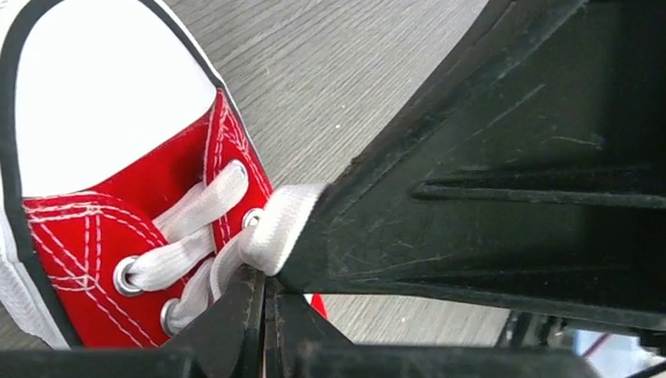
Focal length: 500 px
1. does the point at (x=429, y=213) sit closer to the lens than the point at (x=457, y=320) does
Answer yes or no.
Yes
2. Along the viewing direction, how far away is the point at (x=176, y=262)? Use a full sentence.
The distance from the camera to the point at (x=176, y=262) is 12.1 centimetres.
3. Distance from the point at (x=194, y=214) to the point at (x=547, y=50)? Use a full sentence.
As the crow flies, the point at (x=547, y=50) to the point at (x=194, y=214) is 8.9 centimetres.
